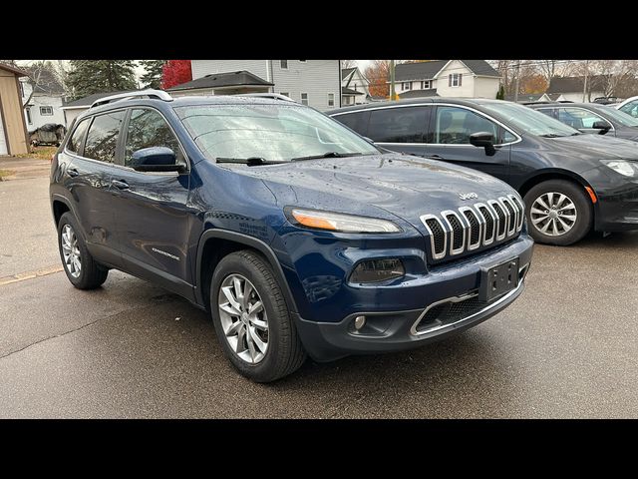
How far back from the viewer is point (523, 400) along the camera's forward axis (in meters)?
2.87

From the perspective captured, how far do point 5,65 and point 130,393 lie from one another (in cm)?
2409

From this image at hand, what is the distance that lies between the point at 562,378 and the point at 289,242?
1.82m

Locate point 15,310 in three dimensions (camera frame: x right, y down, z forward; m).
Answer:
(-2.70, 0.63, 4.63)

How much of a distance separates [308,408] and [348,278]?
0.81 metres

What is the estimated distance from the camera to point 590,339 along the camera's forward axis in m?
3.59

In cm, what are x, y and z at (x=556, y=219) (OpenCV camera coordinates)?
(270, -23, 593)

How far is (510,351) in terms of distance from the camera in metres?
3.47

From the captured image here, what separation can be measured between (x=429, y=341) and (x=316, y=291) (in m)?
0.66

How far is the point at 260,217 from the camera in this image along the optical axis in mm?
2885

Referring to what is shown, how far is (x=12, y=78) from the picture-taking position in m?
22.9

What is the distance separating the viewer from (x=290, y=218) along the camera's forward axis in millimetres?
2777

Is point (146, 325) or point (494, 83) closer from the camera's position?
point (146, 325)

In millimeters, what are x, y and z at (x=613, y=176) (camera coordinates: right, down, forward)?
(3141, -675, 5555)

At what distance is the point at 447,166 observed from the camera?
3.72m

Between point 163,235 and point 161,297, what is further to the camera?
point 161,297

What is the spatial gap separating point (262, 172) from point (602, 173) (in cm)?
417

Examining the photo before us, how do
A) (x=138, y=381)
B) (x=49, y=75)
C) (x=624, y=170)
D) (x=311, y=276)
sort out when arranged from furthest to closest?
1. (x=49, y=75)
2. (x=624, y=170)
3. (x=138, y=381)
4. (x=311, y=276)

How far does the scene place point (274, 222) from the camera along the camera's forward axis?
9.25ft

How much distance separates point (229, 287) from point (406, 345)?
1.14 m

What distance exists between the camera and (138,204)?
3.87 meters

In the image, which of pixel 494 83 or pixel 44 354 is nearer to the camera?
pixel 44 354

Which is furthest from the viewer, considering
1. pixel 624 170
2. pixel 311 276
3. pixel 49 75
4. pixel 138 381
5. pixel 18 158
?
pixel 49 75
